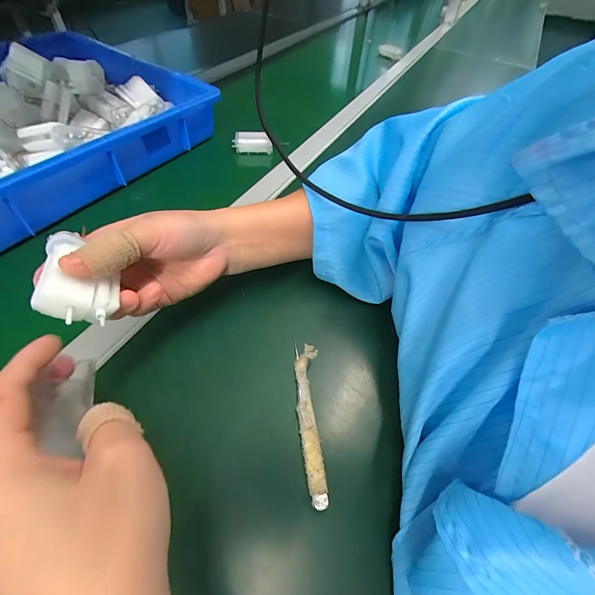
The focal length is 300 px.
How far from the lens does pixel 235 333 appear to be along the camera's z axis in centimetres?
29.7

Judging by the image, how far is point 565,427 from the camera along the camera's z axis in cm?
12.3

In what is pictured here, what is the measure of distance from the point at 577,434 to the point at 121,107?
571 mm

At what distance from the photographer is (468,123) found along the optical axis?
0.721 ft

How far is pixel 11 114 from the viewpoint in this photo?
0.372 m

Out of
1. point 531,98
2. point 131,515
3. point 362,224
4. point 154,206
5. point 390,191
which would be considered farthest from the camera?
point 154,206

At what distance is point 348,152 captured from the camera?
332 mm

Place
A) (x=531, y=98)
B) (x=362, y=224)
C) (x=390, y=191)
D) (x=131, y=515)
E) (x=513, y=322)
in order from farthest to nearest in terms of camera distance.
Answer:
(x=362, y=224) > (x=390, y=191) > (x=531, y=98) > (x=513, y=322) > (x=131, y=515)

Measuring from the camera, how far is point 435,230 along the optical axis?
230 mm

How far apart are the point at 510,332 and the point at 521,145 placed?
0.116 m

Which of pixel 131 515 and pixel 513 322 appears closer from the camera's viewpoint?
pixel 131 515

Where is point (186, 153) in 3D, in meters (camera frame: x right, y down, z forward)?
(-0.178, -0.231, 0.488)

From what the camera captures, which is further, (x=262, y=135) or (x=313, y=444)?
(x=262, y=135)

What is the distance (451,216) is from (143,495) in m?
0.238

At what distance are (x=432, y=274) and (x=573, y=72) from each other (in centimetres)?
13.7

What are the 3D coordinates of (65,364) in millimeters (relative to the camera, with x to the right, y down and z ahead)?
(-135, 39, 177)

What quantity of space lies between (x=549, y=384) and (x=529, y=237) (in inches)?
3.67

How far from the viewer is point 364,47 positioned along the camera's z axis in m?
1.442

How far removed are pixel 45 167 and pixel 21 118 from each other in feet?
0.432

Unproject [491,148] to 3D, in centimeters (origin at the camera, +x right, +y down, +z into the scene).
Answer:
(12.7, -9.8, 20.0)

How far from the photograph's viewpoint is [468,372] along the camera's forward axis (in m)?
0.182

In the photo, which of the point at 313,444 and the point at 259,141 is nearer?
the point at 313,444

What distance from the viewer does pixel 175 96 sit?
514 mm
